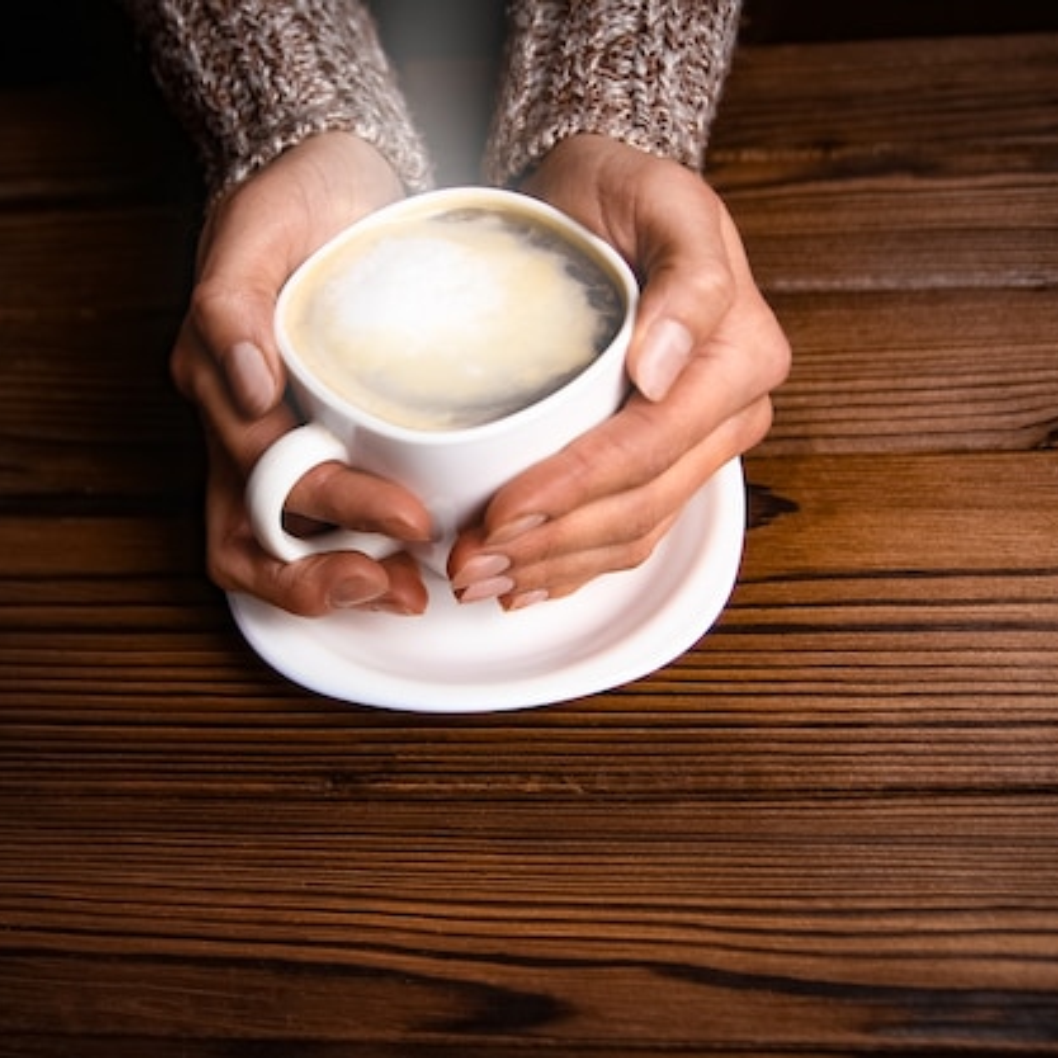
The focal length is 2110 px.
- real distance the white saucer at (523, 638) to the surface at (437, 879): 7.8 centimeters
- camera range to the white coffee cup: 54.1 centimeters
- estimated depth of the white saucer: 62.4 centimeters
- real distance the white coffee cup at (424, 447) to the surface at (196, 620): 14.8 centimeters
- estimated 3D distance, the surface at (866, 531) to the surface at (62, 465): 27.1 centimeters
